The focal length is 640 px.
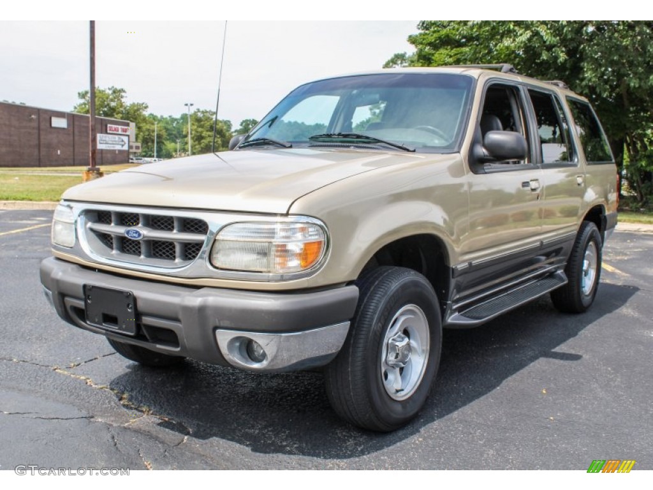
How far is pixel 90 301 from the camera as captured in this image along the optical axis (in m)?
3.10

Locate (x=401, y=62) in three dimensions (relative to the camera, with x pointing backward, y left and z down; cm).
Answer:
(-5472, -642, -1559)

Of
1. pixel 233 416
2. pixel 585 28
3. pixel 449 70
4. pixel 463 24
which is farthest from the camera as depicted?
pixel 463 24

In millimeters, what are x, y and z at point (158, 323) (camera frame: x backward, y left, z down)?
(-2873, 756, 351)

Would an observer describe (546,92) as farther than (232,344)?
Yes

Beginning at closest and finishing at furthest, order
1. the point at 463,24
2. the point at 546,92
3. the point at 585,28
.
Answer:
the point at 546,92
the point at 585,28
the point at 463,24

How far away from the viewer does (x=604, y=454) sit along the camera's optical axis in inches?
121

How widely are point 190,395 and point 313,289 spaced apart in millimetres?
1392

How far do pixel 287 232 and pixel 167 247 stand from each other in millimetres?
664

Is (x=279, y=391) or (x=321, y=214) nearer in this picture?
(x=321, y=214)

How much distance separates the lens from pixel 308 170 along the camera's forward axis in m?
3.16

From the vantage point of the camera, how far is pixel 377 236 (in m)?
3.06

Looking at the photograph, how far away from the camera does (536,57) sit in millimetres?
15414

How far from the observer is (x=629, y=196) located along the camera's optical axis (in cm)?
1895

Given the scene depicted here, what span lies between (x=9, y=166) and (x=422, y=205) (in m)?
57.2

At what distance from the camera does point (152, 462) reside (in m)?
2.91

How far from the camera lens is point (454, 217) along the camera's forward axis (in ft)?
12.0

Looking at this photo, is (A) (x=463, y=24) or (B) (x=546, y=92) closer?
(B) (x=546, y=92)

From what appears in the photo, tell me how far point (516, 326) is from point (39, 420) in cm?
373

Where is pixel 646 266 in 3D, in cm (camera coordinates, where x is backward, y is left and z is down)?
(-869, -435, 29)

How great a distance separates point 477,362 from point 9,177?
31253mm

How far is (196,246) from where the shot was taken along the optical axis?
293 centimetres

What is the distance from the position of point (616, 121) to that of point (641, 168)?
1.49 meters
